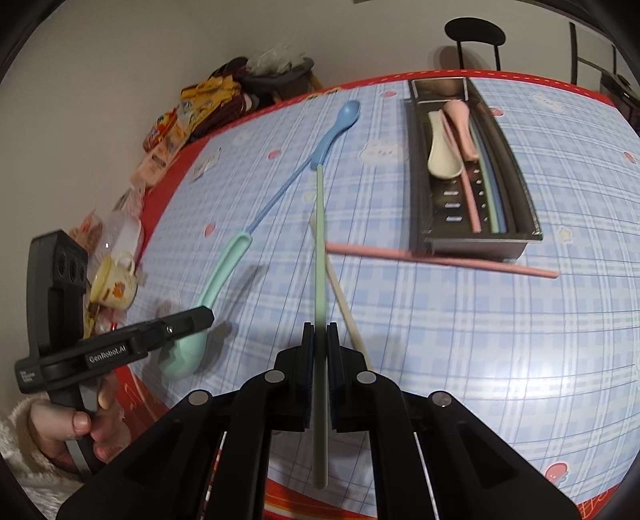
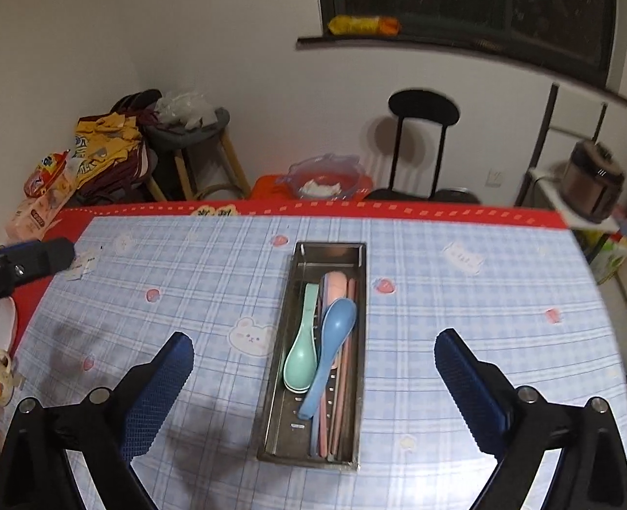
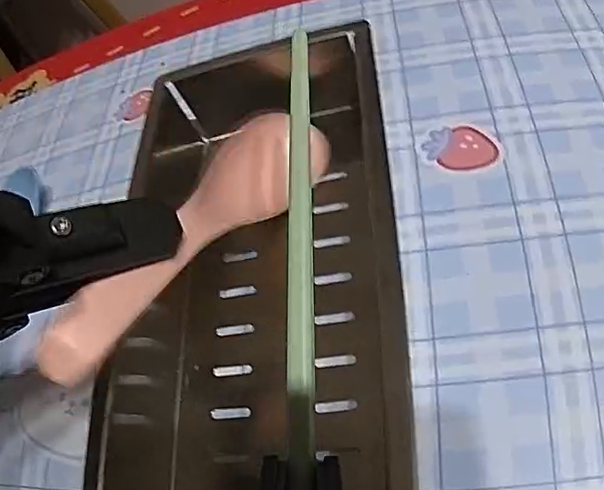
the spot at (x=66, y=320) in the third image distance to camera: 136 mm.
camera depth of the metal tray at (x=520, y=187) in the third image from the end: 142 mm.
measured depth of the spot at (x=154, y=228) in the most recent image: 149 mm.
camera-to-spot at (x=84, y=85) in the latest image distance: 339 mm.
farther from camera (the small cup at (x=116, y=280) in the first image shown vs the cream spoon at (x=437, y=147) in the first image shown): The small cup.
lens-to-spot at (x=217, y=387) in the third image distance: 192 mm.
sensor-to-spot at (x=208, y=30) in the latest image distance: 323 mm.
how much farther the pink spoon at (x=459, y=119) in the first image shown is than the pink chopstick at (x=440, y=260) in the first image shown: 44 mm.
